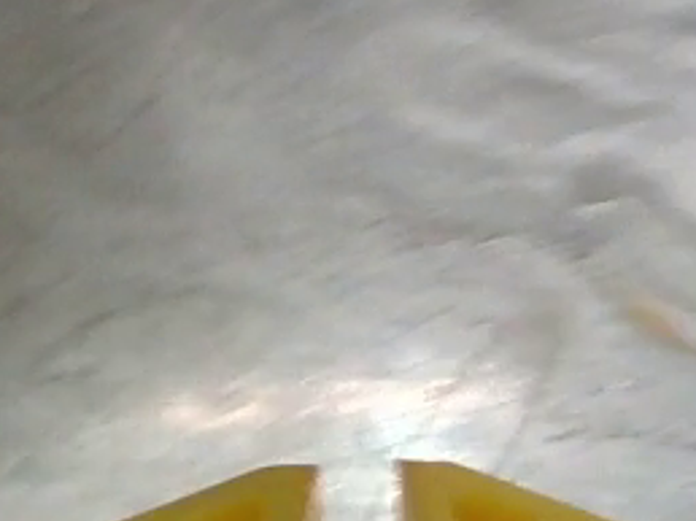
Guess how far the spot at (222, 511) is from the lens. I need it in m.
From where the picture was taken, the spot at (222, 511) is about 0.082 meters away.
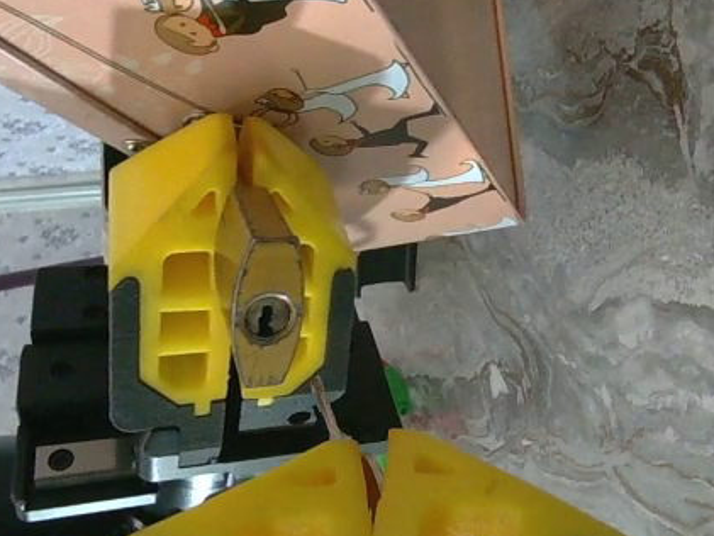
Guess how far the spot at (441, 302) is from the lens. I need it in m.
From where the picture was taken, the spot at (441, 302) is about 0.432 meters away.
